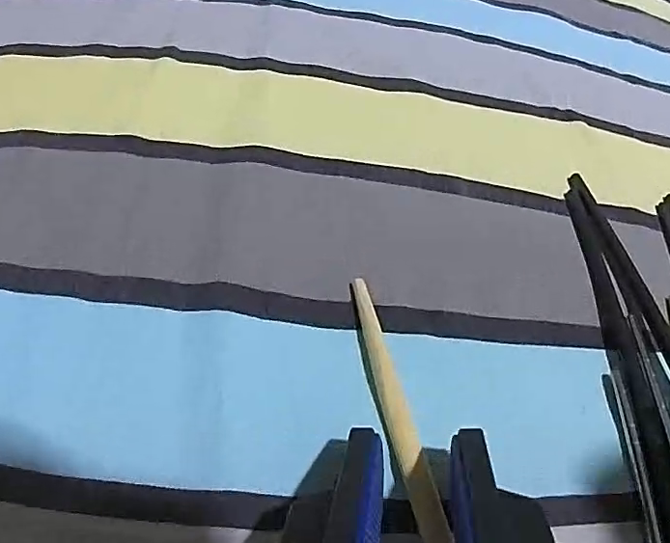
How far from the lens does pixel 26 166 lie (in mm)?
161

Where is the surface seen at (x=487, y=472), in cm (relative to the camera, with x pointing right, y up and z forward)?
(2.7, -3.6, 10.0)

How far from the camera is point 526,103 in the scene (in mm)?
223

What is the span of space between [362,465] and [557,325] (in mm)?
80

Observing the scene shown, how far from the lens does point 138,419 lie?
0.403 feet

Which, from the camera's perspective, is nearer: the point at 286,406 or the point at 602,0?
the point at 286,406

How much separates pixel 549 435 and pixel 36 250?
0.461 feet

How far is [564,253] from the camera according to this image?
174mm

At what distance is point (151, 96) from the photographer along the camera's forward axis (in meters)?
0.19

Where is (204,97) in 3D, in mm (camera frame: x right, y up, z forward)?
(-45, 58, 191)

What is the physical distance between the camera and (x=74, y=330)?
0.435 ft

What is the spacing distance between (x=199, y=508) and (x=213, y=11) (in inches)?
7.68

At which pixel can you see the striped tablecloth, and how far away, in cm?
(136, 219), 15.6 cm

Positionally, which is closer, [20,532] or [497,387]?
[20,532]

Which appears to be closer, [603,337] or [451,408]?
[451,408]

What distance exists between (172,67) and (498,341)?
0.478ft

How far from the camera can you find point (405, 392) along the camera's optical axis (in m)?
0.14

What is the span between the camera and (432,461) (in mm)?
128
